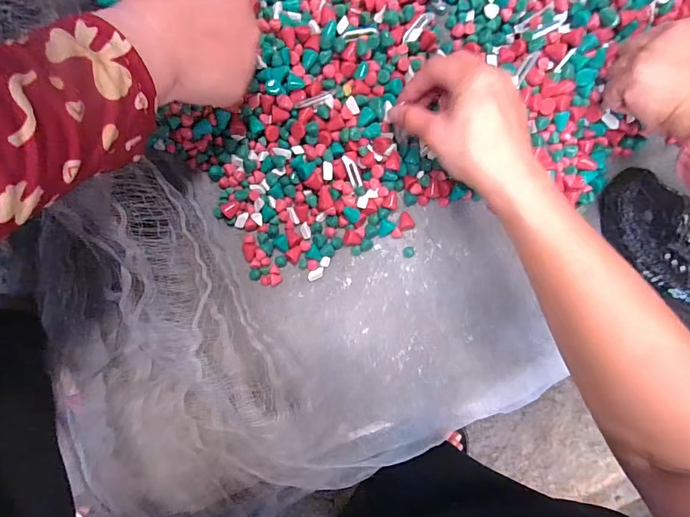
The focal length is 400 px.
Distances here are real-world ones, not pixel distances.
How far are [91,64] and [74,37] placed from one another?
15 mm

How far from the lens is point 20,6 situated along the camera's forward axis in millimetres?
242

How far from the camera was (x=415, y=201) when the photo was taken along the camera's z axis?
37.6 cm

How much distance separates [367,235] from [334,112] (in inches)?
4.50

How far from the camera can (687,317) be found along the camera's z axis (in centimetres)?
40.5

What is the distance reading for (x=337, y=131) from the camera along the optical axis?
14.11 inches

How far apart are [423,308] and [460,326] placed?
0.125ft

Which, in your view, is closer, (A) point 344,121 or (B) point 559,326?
(B) point 559,326

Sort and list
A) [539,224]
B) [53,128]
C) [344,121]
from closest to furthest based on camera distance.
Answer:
[53,128], [539,224], [344,121]

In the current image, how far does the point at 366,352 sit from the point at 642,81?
0.308 metres

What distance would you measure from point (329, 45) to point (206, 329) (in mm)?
268

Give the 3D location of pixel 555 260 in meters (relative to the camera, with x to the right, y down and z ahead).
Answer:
(0.134, 0.002, 0.265)

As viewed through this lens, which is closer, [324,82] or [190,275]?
[190,275]

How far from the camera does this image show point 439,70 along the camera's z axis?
29.8 cm

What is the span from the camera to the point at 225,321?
313 millimetres

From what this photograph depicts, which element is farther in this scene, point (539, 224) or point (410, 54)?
point (410, 54)

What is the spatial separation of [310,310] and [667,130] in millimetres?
323

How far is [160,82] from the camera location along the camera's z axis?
234 millimetres

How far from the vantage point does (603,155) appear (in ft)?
1.304

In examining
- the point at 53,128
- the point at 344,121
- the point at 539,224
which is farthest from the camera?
the point at 344,121

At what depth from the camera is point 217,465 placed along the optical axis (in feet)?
1.175

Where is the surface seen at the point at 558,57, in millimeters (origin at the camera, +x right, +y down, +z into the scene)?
(192, -181, 382)

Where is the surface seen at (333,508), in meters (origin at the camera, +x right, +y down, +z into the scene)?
(-0.017, 0.343, 0.527)
